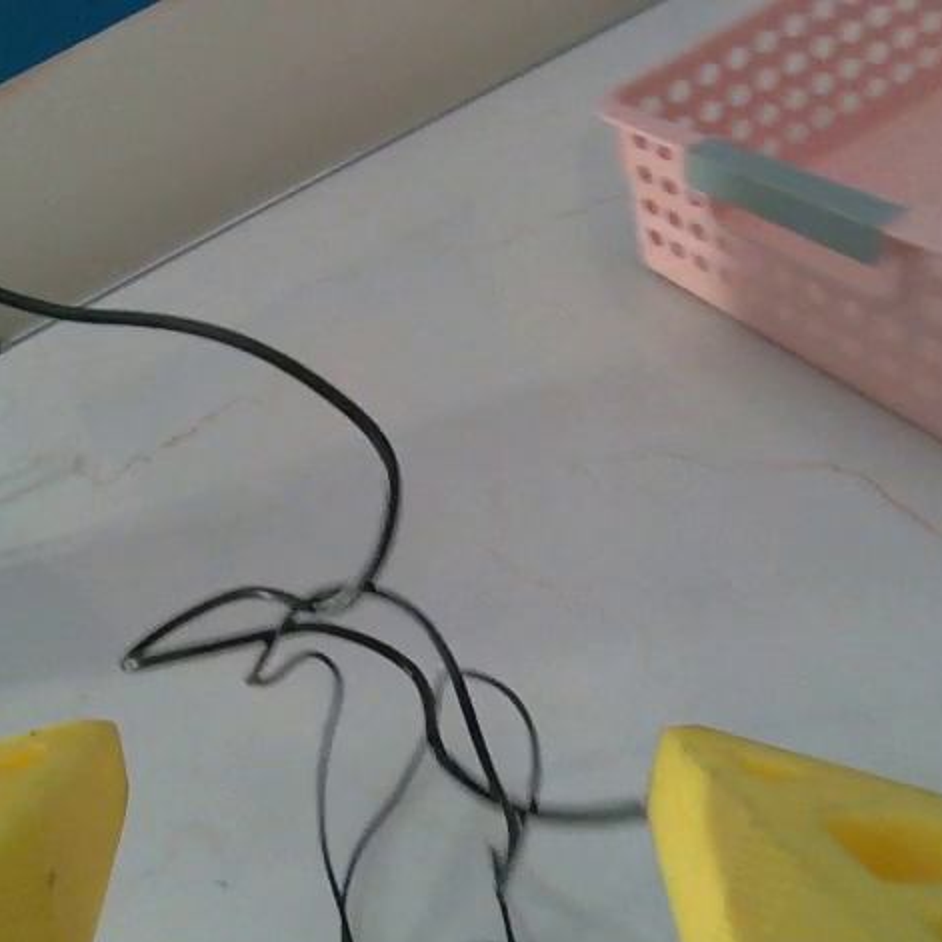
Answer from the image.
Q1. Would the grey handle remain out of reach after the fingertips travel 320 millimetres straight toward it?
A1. no

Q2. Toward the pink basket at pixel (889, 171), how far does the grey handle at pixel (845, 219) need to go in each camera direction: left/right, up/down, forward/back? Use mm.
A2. right: 97 millimetres, up: 65 millimetres and forward: 129 millimetres

